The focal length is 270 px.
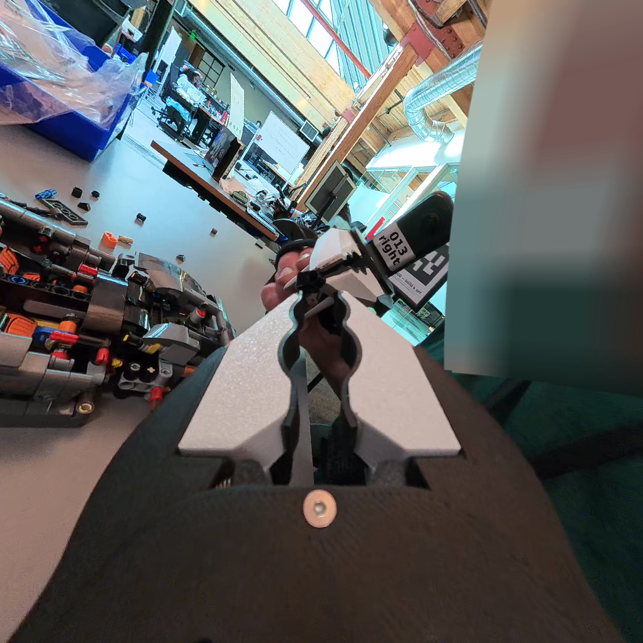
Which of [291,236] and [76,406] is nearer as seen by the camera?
[76,406]

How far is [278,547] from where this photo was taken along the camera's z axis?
4.5cm

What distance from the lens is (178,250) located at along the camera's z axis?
33.9 centimetres

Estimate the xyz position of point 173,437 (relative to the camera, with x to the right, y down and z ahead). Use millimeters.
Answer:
(-36, 28, 65)

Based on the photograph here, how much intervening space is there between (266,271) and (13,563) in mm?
440

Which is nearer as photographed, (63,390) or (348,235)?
(63,390)

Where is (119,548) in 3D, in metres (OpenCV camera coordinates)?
(-0.036, 0.040, 0.048)

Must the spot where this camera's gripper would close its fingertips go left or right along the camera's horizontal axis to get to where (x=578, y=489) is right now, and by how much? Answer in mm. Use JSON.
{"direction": "right", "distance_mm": 171}

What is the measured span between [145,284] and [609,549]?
1.090ft

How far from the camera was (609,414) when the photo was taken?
187mm

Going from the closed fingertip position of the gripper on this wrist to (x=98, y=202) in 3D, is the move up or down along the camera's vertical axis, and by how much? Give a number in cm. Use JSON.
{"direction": "up", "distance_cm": 11.7}

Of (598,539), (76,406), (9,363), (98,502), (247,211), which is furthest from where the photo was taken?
(247,211)

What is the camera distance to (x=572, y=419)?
0.657ft

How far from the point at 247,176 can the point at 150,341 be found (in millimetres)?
2874

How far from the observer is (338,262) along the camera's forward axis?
0.494 feet

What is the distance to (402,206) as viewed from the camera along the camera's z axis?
4.97 metres

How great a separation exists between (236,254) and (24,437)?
37.7 cm

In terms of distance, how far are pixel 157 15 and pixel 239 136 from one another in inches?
36.86

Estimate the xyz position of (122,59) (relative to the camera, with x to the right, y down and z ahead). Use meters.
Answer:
(-1.914, -2.526, 2.597)

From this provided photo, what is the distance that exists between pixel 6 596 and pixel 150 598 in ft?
0.35

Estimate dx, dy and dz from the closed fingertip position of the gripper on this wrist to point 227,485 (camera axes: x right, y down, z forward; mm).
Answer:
(-22, 53, -90)

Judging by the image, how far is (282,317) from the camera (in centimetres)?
11.0

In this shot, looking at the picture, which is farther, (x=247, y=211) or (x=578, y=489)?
(x=247, y=211)

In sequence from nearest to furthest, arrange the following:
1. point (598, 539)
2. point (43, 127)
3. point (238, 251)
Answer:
point (598, 539) → point (43, 127) → point (238, 251)

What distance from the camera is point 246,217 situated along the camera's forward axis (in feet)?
4.91

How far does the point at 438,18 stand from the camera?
2972mm

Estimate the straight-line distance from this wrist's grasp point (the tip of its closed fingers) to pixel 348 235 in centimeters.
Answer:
8.5
